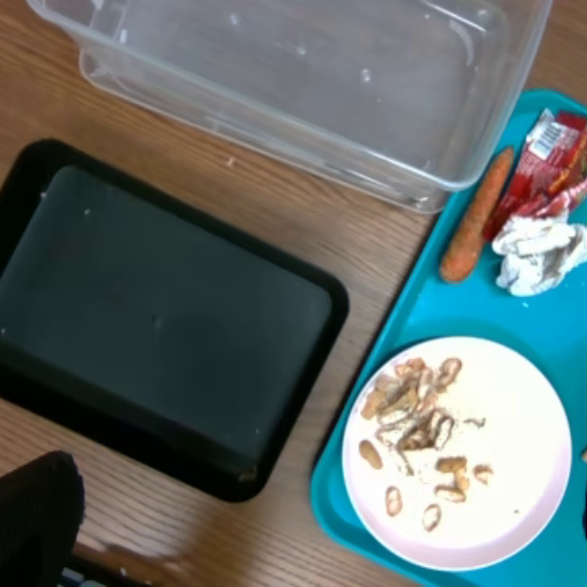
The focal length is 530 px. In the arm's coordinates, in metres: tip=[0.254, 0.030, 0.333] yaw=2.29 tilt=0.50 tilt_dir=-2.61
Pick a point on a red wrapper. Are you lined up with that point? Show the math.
Red wrapper: at (568, 160)
Going straight down, the gripper lands at: (292, 350)
Offset right in the picture ≈ 0.226 m
Offset up in the picture ≈ 0.160 m
Picture right, in the arm's axes = (cos(yaw), sin(yaw)) = (cos(2.29), sin(2.29)) = (-0.659, 0.752)
Picture up, in the arm's axes = (-sin(yaw), cos(yaw)) = (-0.752, -0.659)
Move = offset right × picture right + offset up × picture up = 0.226 × (-0.659, 0.752) + 0.160 × (-0.752, -0.659) = (-0.269, 0.065) m
Target = tip + move = (0.254, 0.030) + (-0.269, 0.065) = (-0.015, 0.095) m
Length of the move = √((-0.269)² + 0.065²) = 0.277 m
Lined up (within 0.02 m)? 0.277 ≥ 0.02, so no
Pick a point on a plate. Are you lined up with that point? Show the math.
Plate: at (503, 392)
Going straight down, the gripper lands at: (292, 350)
Offset right in the picture ≈ 0.172 m
Offset up in the picture ≈ -0.033 m
Picture right, in the arm's axes = (cos(yaw), sin(yaw)) = (cos(2.29), sin(2.29)) = (-0.659, 0.752)
Picture up, in the arm's axes = (-sin(yaw), cos(yaw)) = (-0.752, -0.659)
Move = offset right × picture right + offset up × picture up = 0.172 × (-0.659, 0.752) + (-0.033) × (-0.752, -0.659) = (-0.089, 0.151) m
Target = tip + move = (0.254, 0.030) + (-0.089, 0.151) = (0.165, 0.181) m
Length of the move = √((-0.089)² + 0.151²) = 0.175 m
Lined up (within 0.02 m)? 0.175 ≥ 0.02, so no
